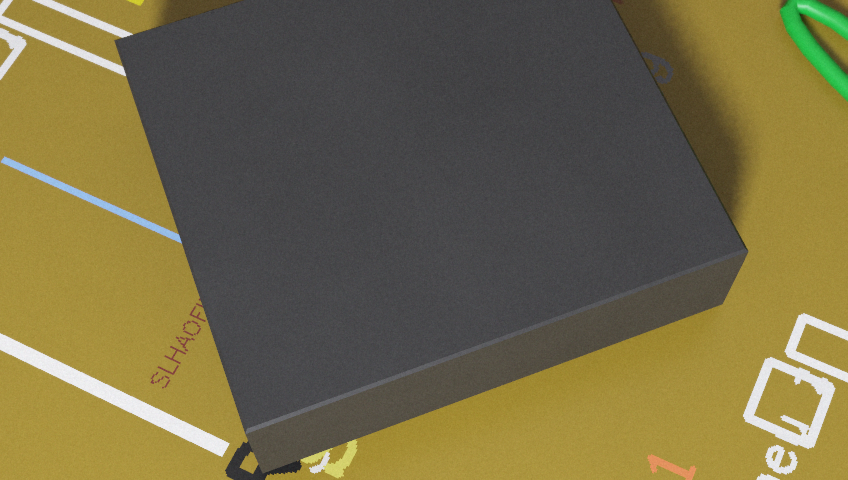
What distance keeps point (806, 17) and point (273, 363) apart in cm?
19.4

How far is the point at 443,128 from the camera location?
33.2 cm

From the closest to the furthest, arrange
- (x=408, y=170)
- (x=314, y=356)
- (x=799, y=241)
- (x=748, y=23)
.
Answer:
(x=314, y=356)
(x=408, y=170)
(x=799, y=241)
(x=748, y=23)

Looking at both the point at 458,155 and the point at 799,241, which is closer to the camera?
the point at 458,155

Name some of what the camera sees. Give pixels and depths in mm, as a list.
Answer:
- box (419, 200): 323 mm

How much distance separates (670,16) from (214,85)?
13.9 cm

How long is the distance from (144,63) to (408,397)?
11.2 cm

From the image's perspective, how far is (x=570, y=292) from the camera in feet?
1.02

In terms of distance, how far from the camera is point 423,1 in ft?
1.15

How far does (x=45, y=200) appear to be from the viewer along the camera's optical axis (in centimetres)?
36.3

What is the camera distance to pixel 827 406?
0.33 meters

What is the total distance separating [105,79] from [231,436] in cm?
11.6

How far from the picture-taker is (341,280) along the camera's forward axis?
31.4cm

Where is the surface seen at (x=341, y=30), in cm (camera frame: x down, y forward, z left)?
(-5.5, 34.5, 2.2)

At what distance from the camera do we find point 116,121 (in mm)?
374

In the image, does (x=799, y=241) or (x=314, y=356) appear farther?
(x=799, y=241)

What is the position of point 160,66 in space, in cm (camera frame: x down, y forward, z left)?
(-4.5, 34.1, 6.9)

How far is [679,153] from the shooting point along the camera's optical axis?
12.90 inches
